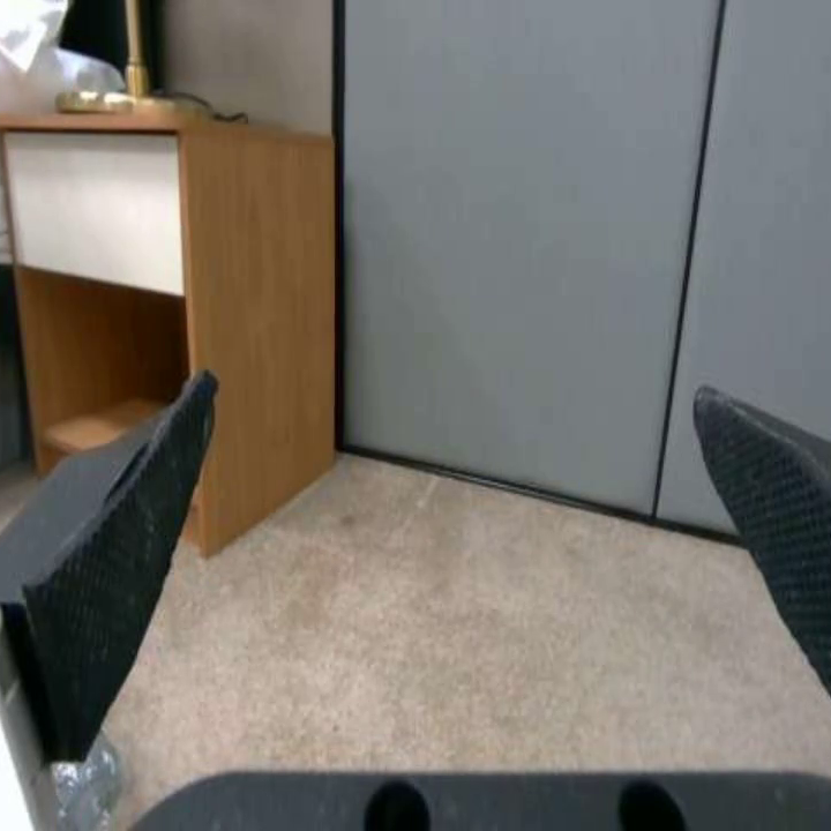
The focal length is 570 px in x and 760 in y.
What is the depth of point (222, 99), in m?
1.009
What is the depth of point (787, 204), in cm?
75.9
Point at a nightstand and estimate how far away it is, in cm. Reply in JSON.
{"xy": [173, 238], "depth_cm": 68.9}
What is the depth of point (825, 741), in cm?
56.5
